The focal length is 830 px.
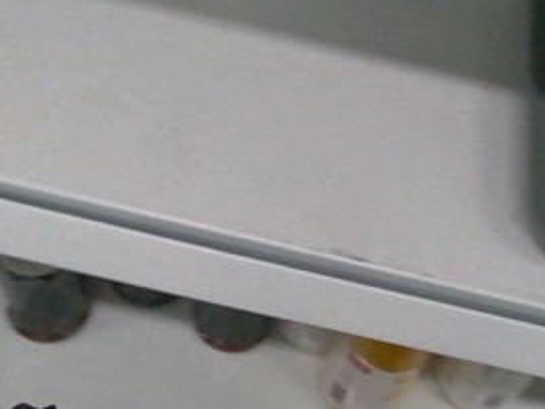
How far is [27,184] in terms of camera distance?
349 millimetres

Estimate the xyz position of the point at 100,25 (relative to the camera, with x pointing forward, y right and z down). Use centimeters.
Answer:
(41.5, -8.5, -8.9)

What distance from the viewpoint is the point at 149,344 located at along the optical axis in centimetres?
62.4

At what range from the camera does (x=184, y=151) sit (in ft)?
1.21

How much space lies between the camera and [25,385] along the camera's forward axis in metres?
0.59

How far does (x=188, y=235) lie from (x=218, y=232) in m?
0.01

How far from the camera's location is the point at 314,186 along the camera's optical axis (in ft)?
1.20

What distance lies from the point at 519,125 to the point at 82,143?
0.21 m

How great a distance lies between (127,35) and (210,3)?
0.167 feet

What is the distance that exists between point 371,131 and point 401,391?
241 mm

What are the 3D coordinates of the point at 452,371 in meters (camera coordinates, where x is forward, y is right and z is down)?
(0.606, 0.135, 0.125)

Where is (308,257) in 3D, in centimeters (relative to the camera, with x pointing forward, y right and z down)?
(34.3, 1.5, 2.2)

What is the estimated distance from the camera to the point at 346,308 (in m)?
0.35

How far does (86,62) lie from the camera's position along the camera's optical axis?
0.40 m

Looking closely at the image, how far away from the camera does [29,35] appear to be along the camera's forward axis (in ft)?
1.33

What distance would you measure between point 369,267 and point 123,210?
0.345 ft

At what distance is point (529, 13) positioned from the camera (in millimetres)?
464
